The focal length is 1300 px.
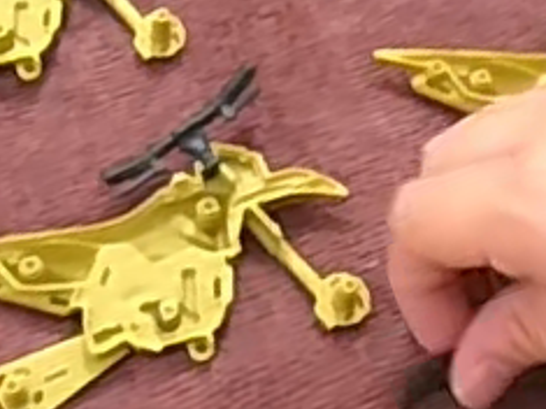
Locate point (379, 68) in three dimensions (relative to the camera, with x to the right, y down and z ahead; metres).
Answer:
(0.030, -0.039, 0.369)

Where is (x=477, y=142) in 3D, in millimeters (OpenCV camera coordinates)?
(46, -14, 297)

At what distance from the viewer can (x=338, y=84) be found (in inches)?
14.43

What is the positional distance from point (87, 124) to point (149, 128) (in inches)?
0.68

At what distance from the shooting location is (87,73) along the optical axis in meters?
0.359

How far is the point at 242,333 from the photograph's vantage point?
1.089 feet

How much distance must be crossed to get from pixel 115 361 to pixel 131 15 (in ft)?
0.331

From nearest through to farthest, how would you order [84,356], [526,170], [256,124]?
[526,170], [84,356], [256,124]

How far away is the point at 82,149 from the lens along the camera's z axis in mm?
349

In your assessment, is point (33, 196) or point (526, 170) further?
point (33, 196)

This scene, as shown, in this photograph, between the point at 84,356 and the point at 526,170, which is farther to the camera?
the point at 84,356

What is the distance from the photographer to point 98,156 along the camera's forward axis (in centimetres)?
34.8

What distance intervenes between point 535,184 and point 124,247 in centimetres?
11.2

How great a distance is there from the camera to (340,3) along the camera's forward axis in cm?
38.1

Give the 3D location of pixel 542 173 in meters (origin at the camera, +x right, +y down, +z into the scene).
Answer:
(0.054, -0.006, 0.267)

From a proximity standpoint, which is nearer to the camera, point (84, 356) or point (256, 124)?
point (84, 356)

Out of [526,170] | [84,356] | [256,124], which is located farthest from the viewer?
[256,124]

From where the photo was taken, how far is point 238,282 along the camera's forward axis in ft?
1.107

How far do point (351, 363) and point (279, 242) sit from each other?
0.036 metres

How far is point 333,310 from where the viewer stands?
333mm

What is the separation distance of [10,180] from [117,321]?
52mm

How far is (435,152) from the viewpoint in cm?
31.0
